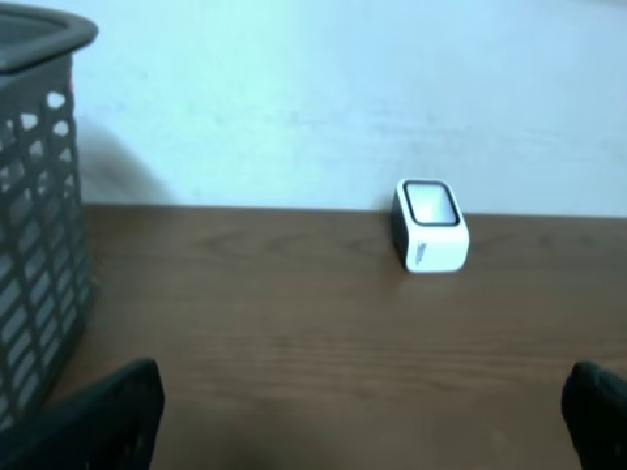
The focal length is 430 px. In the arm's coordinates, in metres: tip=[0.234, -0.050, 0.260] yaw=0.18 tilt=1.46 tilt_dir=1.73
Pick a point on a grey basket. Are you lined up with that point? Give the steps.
Grey basket: pixel (15, 291)
Spot straight below the gripper: below the picture
Offset right in the picture ~ -0.206 m
Offset up in the picture ~ 0.147 m
Picture right, in the arm's axes = (cos(yaw), sin(yaw)) = (cos(0.18), sin(0.18)) = (0.984, 0.179)
Picture up, in the arm's axes = (-sin(yaw), cos(yaw)) = (-0.179, 0.984)
Move = offset right * picture right + offset up * picture up = -0.206 * (0.984, 0.179) + 0.147 * (-0.179, 0.984) = (-0.229, 0.108) m
New position = tip + move = (0.234, -0.050) + (-0.229, 0.108) = (0.005, 0.058) m
Distance to move = sqrt((-0.229)**2 + 0.108**2) = 0.253 m
Lined up (within 0.02 m)? 0.253 >= 0.02, so no
